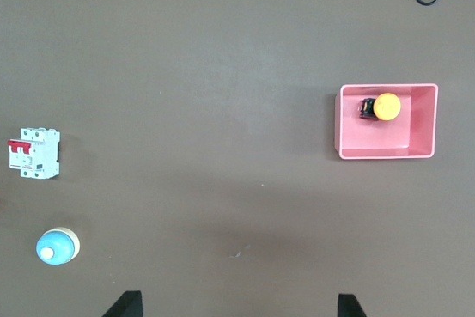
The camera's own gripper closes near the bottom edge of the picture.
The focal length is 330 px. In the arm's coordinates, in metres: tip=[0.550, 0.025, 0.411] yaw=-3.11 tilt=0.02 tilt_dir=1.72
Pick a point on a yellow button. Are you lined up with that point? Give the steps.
Yellow button: pixel (387, 102)
Spot straight below the gripper: (255, 183)
Offset right in the image ≈ 0.193 m
Offset up in the image ≈ 0.125 m
Image right, in the arm's axes = (cos(yaw), sin(yaw)) = (cos(-3.11), sin(-3.11)) = (-1.000, -0.032)
Image up, in the arm's axes = (-sin(yaw), cos(yaw)) = (0.032, -1.000)
Move = offset right · image right + offset up · image up = 0.193 · (-1.000, -0.032) + 0.125 · (0.032, -1.000) = (-0.189, -0.131) m
New position = tip + move = (0.550, 0.025) + (-0.189, -0.131) = (0.361, -0.106) m
Distance to move = √((-0.189)² + (-0.131)²) = 0.230 m
Lined up (within 0.02 m)? 0.230 ≥ 0.02, so no
